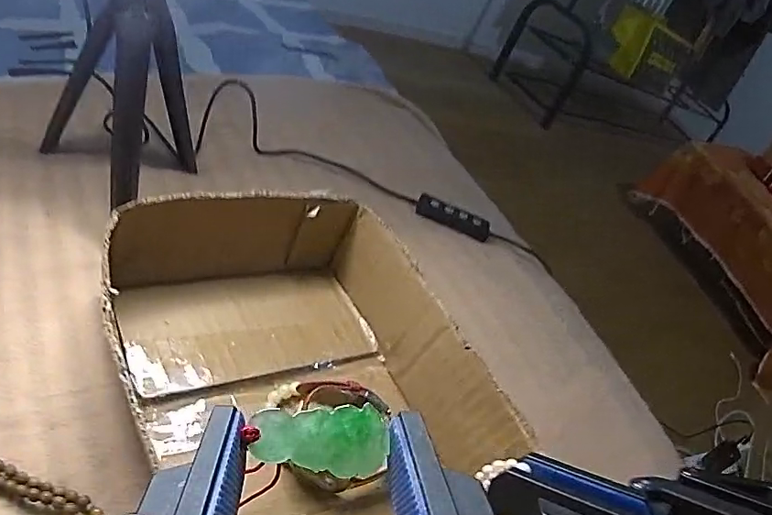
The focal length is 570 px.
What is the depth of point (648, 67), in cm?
181.7
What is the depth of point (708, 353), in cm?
114.0
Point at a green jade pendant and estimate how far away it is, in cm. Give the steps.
Location: (343, 442)
Opposite edges: (317, 408), (319, 472)
Apparent size = √((319 − 317)² + (472 − 408)²) = 64 px
Real size ≈ 1.5 cm
Distance = focal length × real size ÷ apparent size = 570 × 1.5 ÷ 64 = 13.4 cm
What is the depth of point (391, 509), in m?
0.280
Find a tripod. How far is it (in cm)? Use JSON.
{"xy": [139, 20], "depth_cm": 29.5}
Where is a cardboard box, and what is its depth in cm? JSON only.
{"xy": [231, 297], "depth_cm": 34.6}
